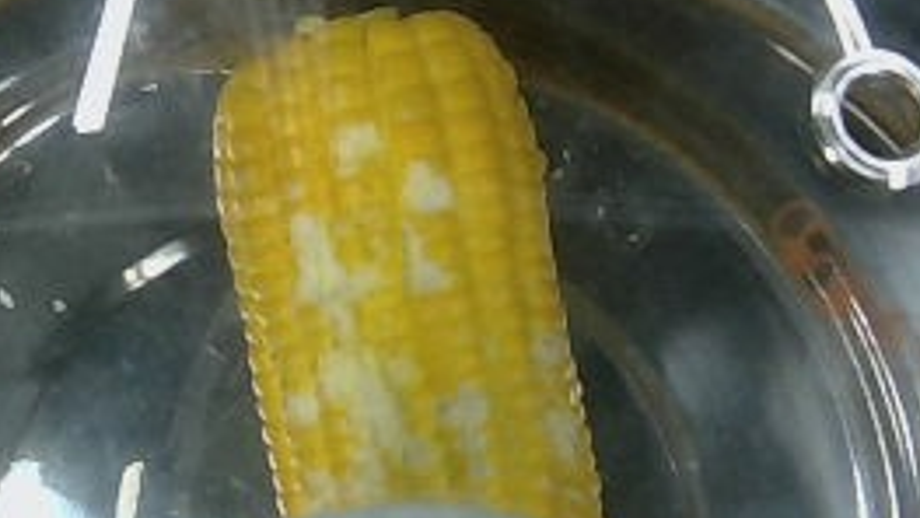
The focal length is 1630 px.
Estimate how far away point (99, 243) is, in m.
0.283
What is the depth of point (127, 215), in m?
0.282
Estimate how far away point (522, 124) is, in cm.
24.4
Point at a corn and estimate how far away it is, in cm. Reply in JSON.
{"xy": [379, 176], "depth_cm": 23.4}
